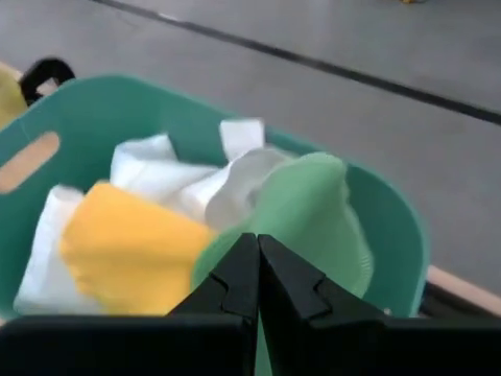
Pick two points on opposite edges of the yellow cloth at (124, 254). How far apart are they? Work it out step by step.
True size ~ 8.0 cm
Opposite edges: (65, 229), (189, 283)
Apparent size = sqrt((189 - 65)**2 + (283 - 229)**2) = 135 px
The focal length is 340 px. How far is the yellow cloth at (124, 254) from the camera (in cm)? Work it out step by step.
Distance = focal length * true size / apparent size = 340 * 8.0 / 135 = 20.1 cm
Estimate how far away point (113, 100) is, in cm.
27.5
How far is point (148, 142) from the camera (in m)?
0.280
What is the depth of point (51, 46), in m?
2.158
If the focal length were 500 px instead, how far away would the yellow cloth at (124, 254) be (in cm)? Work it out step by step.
Distance = focal length * true size / apparent size = 500 * 8.0 / 135 = 29.6 cm
